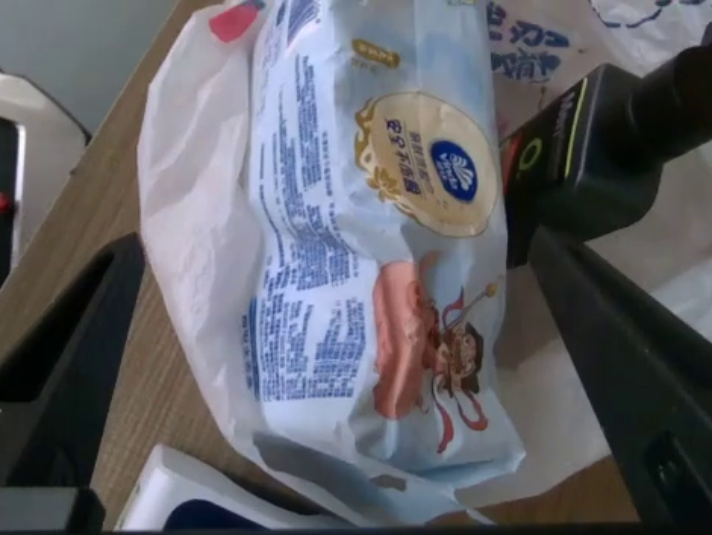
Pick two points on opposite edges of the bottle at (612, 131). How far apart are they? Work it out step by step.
True size ≈ 5.4 cm
Edge pixels: (576, 85), (657, 190)
Apparent size = √((657 − 576)² + (190 − 85)²) = 133 px
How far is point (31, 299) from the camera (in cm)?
22.6
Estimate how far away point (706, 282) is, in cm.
20.8
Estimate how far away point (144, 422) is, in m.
0.227
